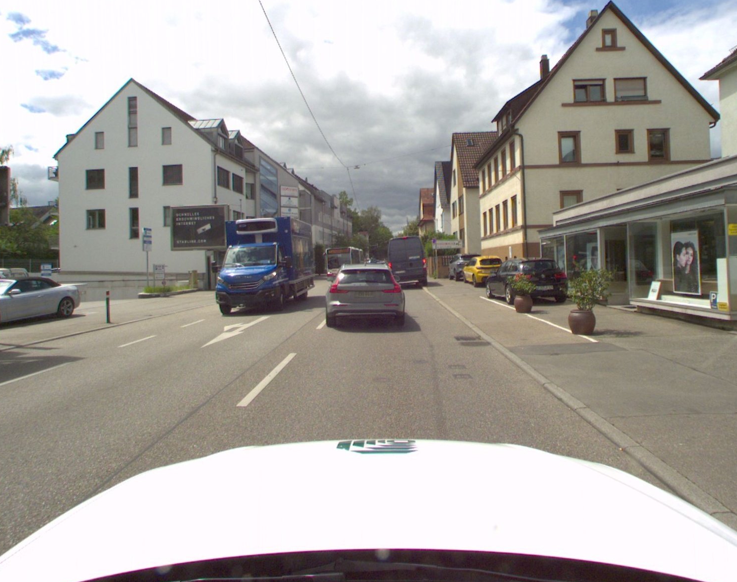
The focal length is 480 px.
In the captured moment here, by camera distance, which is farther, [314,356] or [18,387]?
[314,356]

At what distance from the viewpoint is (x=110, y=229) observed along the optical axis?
3816 cm

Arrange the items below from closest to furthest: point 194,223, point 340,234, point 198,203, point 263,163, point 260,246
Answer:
1. point 260,246
2. point 194,223
3. point 198,203
4. point 263,163
5. point 340,234

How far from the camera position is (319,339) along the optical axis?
956 centimetres

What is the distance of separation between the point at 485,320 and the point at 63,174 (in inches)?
1557

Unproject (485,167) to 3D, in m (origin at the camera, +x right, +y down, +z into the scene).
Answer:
(7.60, -7.99, 30.93)

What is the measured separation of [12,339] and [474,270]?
18253mm

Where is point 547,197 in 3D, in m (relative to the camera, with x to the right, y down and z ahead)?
(8.63, -4.49, 23.01)

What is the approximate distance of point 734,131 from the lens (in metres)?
16.7

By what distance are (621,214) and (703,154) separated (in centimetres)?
1518

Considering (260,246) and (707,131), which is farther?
(707,131)

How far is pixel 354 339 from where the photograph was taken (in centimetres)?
941

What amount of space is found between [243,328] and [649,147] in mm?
21304

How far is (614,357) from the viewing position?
7.03m

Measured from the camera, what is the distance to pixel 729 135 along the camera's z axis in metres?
17.0

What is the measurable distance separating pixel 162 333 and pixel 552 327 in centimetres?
863

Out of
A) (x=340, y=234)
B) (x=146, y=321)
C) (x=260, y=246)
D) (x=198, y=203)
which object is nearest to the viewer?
(x=146, y=321)

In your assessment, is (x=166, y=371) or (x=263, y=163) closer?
(x=166, y=371)

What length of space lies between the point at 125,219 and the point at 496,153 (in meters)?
28.6

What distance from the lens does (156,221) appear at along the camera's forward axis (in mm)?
37423

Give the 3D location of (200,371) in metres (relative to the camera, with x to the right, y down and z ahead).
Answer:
(-2.40, 1.11, 6.95)

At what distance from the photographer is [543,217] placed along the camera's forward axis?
23.1 m

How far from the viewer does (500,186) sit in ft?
89.3
